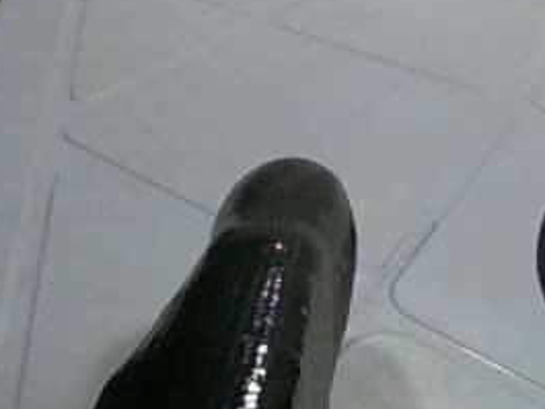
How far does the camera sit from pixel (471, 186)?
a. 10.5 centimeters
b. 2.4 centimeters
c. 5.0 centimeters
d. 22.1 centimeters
d
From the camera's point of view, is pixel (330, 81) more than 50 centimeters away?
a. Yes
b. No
b
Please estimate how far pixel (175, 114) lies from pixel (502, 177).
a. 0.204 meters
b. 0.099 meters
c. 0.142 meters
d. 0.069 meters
b
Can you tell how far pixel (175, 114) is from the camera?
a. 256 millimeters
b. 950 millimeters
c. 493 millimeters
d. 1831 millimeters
a
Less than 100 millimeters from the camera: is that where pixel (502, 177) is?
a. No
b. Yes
a
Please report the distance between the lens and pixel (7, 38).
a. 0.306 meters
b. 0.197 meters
a
